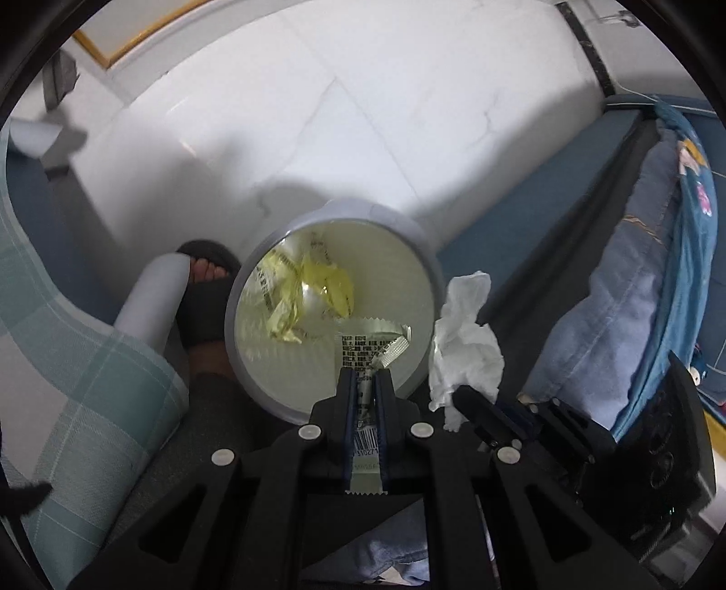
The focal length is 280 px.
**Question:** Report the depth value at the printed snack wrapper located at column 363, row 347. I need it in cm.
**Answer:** Roughly 12.6 cm

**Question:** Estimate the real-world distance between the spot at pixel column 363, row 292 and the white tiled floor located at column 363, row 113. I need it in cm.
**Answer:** Roughly 30.8 cm

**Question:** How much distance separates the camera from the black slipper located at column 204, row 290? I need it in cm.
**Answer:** Roughly 30.9 cm

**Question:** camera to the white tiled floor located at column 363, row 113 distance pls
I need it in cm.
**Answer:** Roughly 38.9 cm

